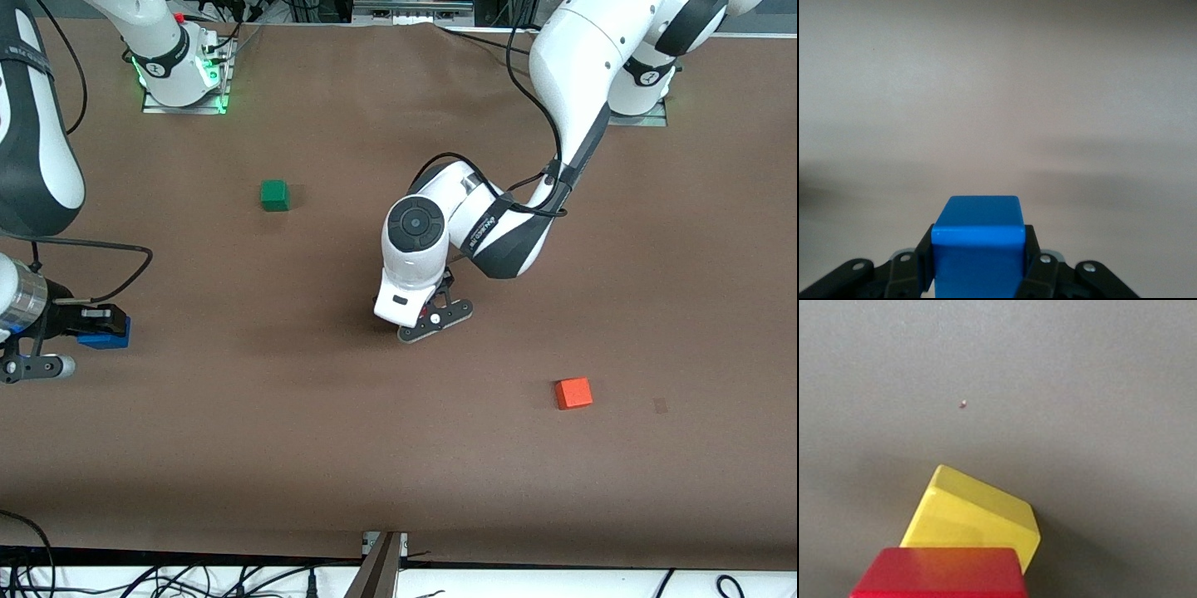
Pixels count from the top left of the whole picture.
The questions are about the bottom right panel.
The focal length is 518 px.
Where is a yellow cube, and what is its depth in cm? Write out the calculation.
Position in the image: (971, 518)
Opposite edges: (918, 502), (1033, 555)
Size in the image = √((1033 − 918)² + (555 − 502)²) = 127 px
Actual size ≈ 5.0 cm
Depth = focal length × actual size / size in the image = 518 × 5.0 / 127 = 20.4 cm
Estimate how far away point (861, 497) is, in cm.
25.3
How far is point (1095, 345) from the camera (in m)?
0.241
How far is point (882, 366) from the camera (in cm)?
24.4
